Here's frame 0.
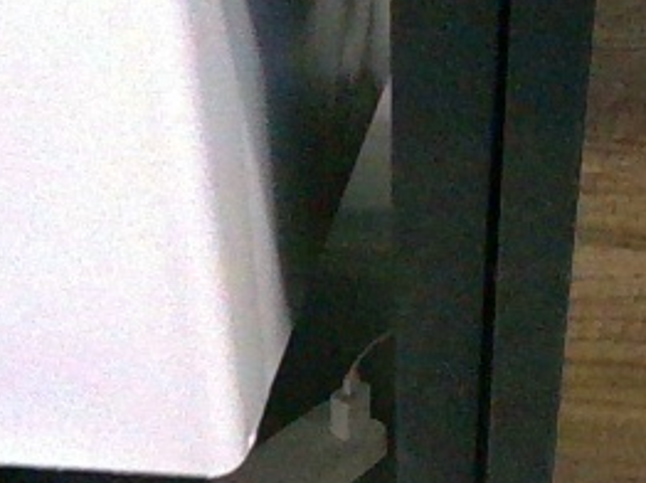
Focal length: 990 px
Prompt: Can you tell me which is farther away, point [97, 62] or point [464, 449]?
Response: Point [464, 449] lies farther out.

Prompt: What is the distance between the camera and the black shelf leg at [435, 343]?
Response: I'd estimate 15.4in.

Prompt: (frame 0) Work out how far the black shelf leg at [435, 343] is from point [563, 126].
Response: Estimated: 4.0in.

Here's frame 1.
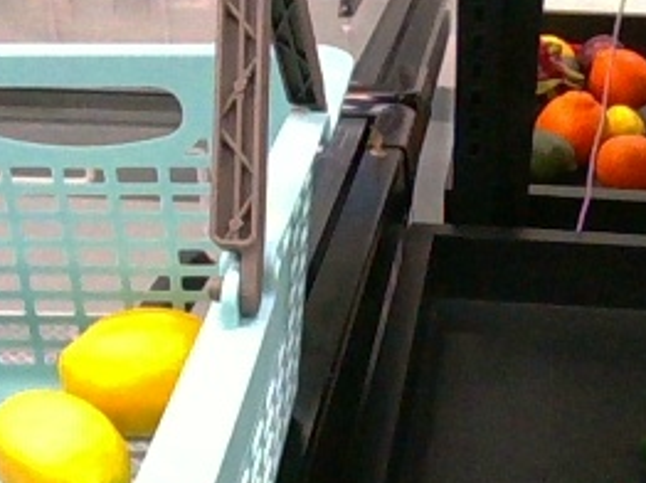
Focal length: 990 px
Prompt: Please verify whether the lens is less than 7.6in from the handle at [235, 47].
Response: no

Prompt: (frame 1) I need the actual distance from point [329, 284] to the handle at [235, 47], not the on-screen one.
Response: 16.6in or so.

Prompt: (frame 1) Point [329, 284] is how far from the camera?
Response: It's roughly 26.9in from the lens.

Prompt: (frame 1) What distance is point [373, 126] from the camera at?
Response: Around 37.4in.

